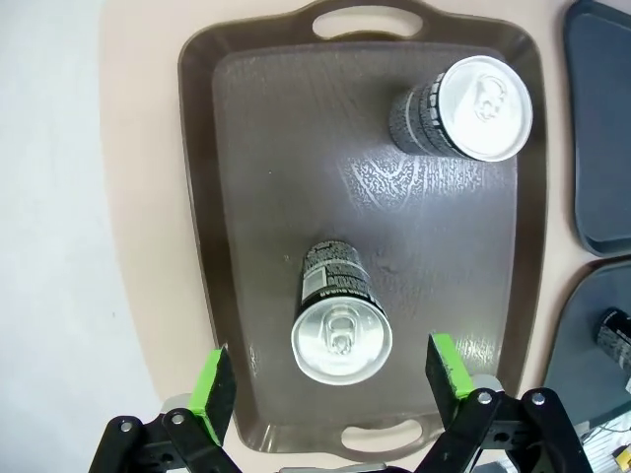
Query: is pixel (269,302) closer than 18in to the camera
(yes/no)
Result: Yes.
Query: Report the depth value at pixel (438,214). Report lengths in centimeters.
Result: 28.1cm.
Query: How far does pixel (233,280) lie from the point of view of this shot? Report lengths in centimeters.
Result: 29.6cm.
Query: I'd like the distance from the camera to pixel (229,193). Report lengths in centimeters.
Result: 27.7cm.
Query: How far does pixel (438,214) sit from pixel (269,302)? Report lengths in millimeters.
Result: 159mm.
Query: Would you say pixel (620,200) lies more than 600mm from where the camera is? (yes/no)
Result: No.
